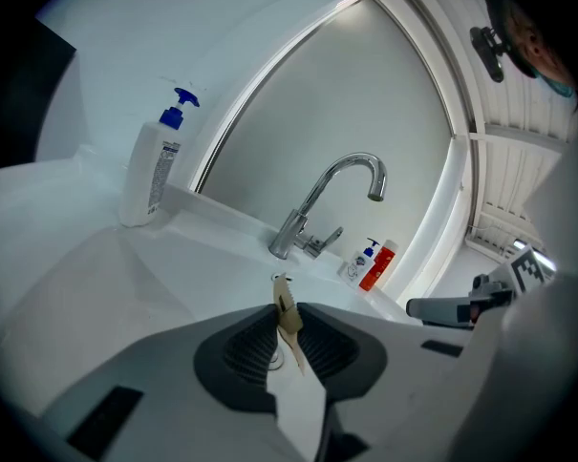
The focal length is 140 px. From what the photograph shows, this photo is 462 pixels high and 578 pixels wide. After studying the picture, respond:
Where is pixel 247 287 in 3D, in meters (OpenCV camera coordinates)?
(-0.074, 0.103, 0.245)

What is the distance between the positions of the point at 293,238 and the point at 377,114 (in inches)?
28.81

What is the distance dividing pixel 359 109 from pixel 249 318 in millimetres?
767

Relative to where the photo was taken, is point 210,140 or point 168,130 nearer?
point 168,130

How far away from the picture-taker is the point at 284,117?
0.40 metres

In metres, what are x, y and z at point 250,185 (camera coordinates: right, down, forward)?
(-0.121, -0.144, 0.438)

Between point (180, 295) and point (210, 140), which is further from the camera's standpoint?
point (210, 140)

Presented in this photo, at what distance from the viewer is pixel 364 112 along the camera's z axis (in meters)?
0.48

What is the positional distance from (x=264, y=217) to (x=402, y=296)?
1.41 meters

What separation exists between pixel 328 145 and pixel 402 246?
111.1 cm

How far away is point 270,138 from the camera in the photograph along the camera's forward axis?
1.339ft

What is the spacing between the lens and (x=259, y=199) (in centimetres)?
46.4

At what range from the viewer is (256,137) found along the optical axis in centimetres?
39.1

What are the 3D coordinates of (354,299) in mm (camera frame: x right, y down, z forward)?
(207, 214, 405)

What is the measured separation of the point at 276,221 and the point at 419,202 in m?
1.20

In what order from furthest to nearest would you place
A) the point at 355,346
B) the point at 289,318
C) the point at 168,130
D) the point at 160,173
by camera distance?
the point at 160,173, the point at 168,130, the point at 289,318, the point at 355,346

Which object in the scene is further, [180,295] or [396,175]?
[396,175]

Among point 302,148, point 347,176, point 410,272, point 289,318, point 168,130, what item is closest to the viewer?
point 289,318

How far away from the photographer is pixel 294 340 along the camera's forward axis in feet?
0.32

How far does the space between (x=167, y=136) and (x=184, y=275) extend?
191 millimetres

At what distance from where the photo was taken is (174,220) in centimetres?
20.1

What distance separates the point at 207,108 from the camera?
0.659 feet

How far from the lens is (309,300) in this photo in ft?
1.09
